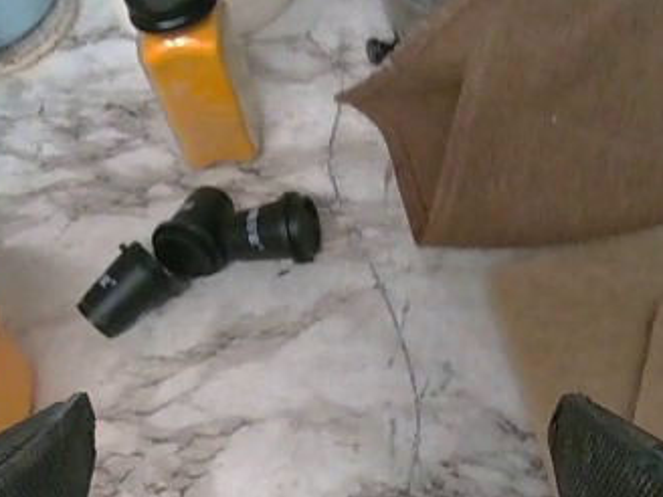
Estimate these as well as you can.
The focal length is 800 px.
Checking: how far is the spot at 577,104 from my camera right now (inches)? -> around 13.6 inches
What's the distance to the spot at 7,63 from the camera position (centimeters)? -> around 53.4 centimeters
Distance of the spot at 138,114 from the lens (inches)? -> around 19.3 inches
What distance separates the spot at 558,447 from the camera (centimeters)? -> around 14.1 centimeters
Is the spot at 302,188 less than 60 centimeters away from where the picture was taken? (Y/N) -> Y
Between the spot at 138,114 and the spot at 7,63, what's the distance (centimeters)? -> around 11.3 centimeters
